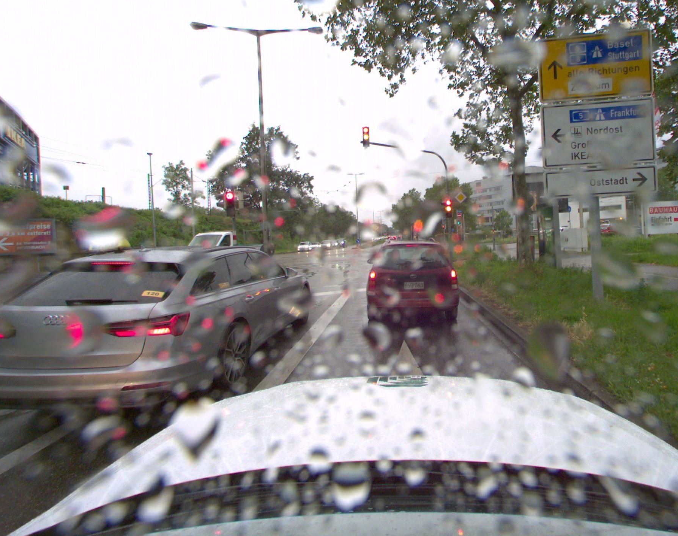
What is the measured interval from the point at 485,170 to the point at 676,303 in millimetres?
3866

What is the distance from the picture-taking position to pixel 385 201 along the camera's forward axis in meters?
6.14

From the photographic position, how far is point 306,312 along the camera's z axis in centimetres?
690

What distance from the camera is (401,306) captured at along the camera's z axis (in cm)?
618

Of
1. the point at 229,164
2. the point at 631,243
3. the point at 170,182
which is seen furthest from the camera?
the point at 229,164

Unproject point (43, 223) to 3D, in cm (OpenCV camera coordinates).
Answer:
(-2364, -380, 3374)

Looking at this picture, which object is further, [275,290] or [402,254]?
[402,254]

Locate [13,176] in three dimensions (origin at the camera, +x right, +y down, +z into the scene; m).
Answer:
(-60.76, -17.56, 78.80)

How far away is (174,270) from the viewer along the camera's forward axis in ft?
11.2

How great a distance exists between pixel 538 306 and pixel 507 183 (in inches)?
92.7

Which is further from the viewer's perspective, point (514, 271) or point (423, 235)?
point (514, 271)

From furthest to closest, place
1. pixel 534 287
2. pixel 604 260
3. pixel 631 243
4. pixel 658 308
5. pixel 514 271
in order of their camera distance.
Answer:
1. pixel 631 243
2. pixel 604 260
3. pixel 514 271
4. pixel 534 287
5. pixel 658 308

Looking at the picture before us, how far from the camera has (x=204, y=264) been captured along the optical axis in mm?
3815

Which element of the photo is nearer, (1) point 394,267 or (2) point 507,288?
(1) point 394,267

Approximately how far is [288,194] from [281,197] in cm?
538

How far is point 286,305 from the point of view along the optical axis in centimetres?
588

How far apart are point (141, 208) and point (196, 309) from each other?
5343 cm

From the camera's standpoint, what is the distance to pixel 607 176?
19.4ft

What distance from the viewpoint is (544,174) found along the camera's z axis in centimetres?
620

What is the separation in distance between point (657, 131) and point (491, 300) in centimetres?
431

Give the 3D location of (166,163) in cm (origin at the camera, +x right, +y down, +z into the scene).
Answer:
(-2095, -1306, 4862)

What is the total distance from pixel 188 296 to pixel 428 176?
47.2 feet

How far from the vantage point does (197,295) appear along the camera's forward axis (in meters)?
3.52
